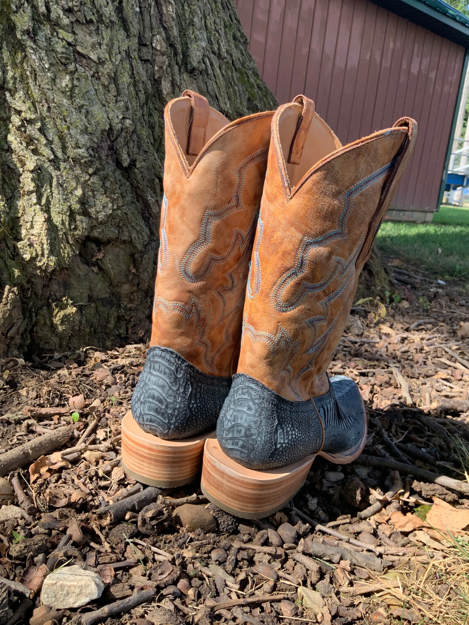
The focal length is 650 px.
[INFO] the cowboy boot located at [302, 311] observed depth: 20in
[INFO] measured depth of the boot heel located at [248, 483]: 21in
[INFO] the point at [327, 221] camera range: 19in
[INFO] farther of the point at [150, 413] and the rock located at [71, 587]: the point at [150, 413]
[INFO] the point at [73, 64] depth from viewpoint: 27in
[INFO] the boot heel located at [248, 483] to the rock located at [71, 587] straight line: 6in
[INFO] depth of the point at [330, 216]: 19in
